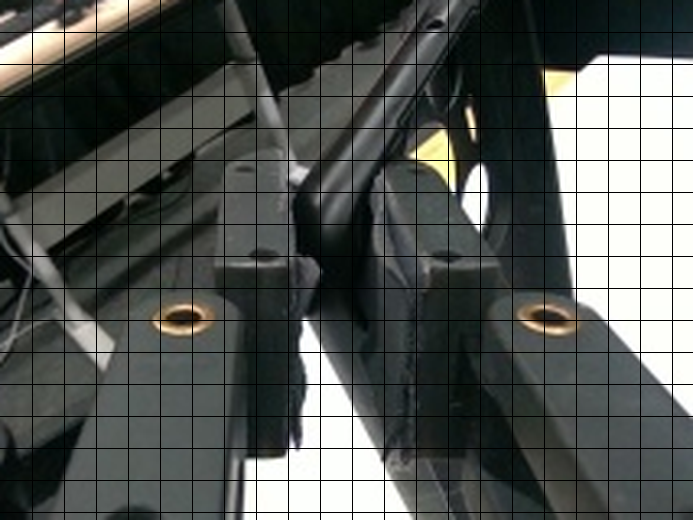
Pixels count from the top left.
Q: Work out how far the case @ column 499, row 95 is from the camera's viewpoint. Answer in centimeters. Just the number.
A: 16.0
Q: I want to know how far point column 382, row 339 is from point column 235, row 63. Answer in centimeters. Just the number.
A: 189.7
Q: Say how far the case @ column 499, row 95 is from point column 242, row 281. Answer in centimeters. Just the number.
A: 9.6
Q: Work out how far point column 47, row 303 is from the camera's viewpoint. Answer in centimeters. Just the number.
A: 198.4
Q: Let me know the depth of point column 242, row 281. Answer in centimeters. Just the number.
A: 8.5
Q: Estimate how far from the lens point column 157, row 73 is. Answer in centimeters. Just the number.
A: 214.7
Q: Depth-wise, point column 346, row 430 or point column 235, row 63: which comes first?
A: point column 346, row 430
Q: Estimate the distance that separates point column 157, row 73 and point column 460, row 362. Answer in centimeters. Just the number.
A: 222.7
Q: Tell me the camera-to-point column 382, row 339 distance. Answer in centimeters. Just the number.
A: 10.1
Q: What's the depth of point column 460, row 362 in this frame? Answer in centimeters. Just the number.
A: 8.9
